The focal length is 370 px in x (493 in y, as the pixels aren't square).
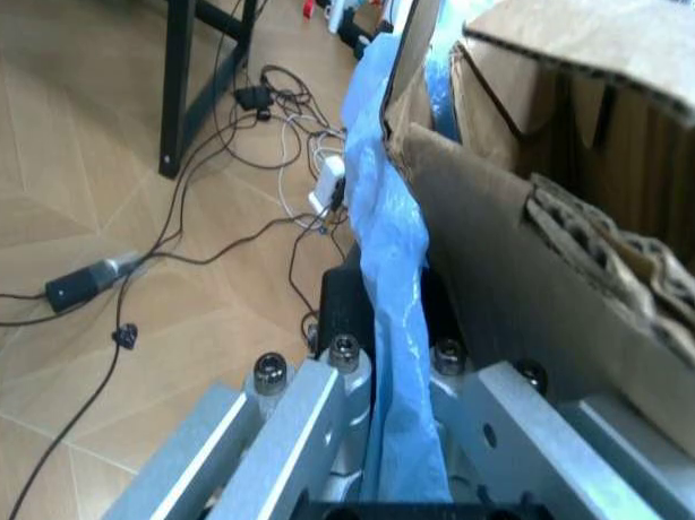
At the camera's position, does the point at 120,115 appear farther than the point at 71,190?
Yes

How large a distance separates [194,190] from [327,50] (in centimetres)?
128.4

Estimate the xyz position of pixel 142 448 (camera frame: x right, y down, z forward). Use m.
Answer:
(-0.432, 0.297, 0.761)

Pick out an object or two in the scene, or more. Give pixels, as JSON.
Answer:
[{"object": "puffy blue bag", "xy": [396, 280]}]

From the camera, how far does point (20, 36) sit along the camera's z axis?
1222mm

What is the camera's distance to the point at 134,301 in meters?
0.914

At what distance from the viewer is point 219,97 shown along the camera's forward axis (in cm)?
146.0

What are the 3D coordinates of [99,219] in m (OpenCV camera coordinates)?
(-0.681, -0.082, 0.992)

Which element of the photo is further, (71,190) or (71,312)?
(71,190)

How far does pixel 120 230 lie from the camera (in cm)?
100.2

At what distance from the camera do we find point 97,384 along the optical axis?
30.98 inches

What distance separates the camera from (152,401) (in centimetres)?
81.5

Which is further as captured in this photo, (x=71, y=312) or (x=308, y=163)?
(x=308, y=163)

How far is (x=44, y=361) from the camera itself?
2.528ft

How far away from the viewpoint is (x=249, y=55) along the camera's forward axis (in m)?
1.755

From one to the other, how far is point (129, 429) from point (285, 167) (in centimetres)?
88.4

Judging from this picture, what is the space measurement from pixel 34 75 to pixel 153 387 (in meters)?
0.929

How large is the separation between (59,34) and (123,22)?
257 mm
